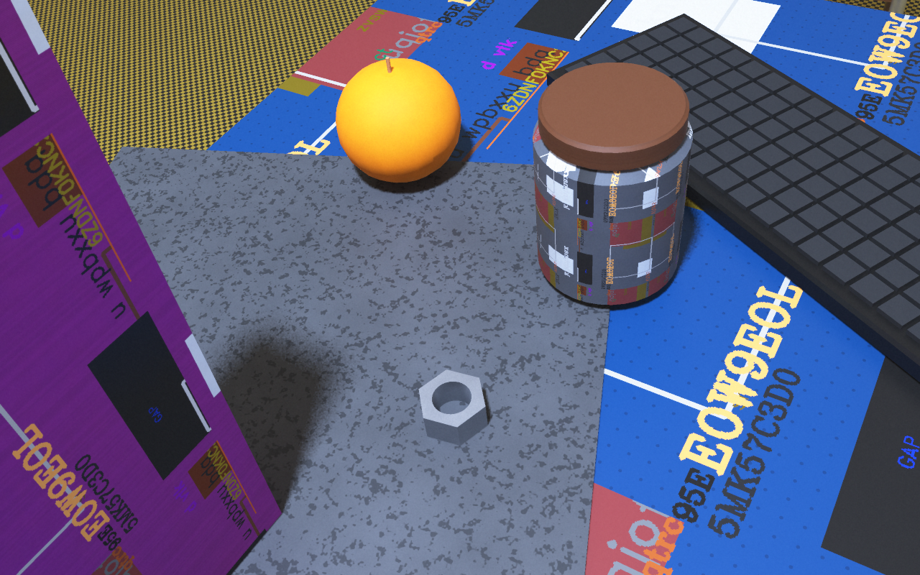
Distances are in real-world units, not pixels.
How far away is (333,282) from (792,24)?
41.8 cm

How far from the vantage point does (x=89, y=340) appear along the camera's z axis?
0.292 m

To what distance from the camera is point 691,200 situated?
1.846 feet

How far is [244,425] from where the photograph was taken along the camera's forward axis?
474mm

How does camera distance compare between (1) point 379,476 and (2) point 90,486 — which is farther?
(1) point 379,476

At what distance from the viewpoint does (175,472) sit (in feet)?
1.162

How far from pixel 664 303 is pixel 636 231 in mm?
67

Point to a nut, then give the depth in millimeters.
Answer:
(458,422), 442 millimeters

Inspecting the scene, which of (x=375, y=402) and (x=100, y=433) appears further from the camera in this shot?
(x=375, y=402)

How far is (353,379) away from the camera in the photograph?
1.602ft

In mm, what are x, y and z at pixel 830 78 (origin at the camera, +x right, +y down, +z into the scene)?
(267, -150, 635)

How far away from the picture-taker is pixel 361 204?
1.927 ft

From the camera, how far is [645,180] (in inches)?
17.10

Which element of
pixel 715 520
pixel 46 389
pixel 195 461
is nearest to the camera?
pixel 46 389

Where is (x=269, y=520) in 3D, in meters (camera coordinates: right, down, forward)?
(-0.092, 0.113, 0.428)

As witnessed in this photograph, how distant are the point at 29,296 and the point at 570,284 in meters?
0.301

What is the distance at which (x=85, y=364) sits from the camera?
0.965 feet

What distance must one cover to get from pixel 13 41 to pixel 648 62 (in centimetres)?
49.0
